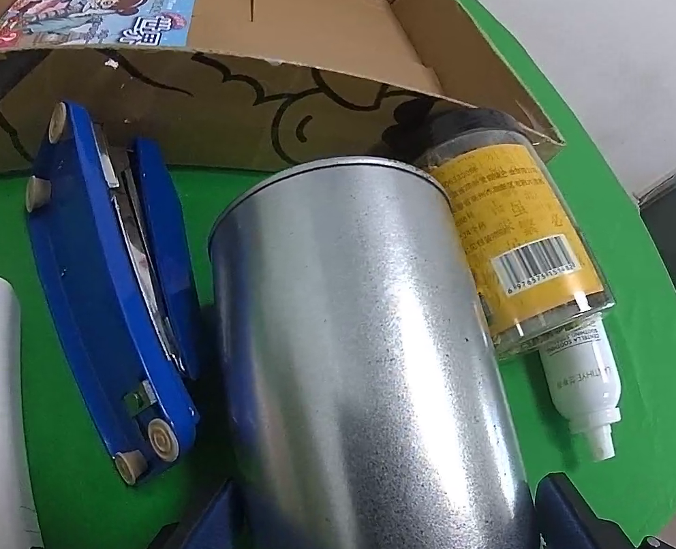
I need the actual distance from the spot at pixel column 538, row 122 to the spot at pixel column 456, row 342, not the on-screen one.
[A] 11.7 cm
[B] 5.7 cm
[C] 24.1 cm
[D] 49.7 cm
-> C
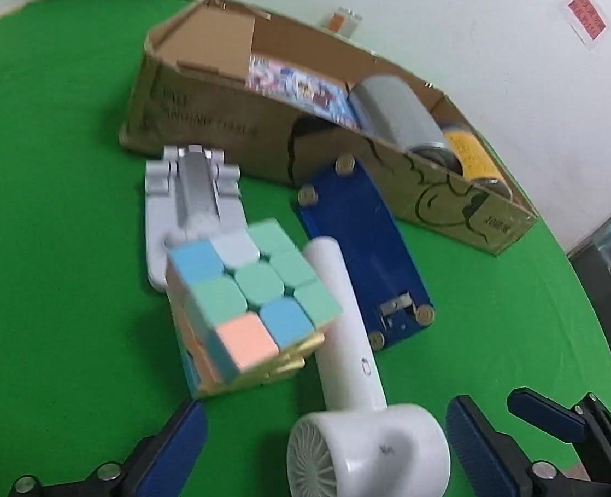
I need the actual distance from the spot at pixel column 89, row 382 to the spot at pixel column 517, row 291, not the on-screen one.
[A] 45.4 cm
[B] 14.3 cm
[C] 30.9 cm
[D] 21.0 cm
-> A
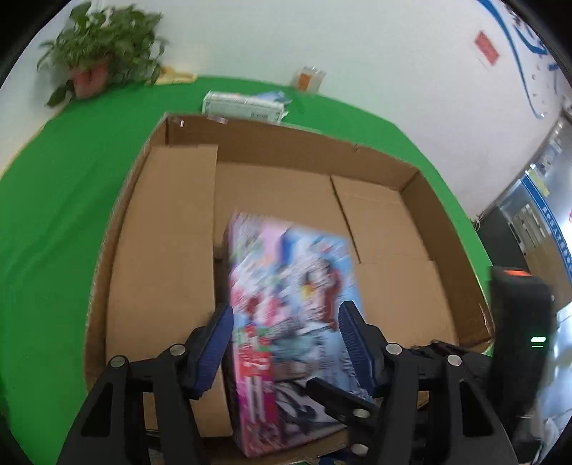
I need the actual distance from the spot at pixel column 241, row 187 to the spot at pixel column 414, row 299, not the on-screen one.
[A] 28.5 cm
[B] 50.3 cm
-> A
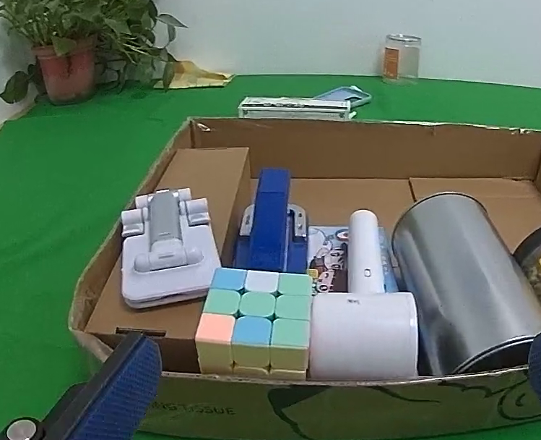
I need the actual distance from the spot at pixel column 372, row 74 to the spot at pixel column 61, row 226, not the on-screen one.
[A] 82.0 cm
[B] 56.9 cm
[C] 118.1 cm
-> A
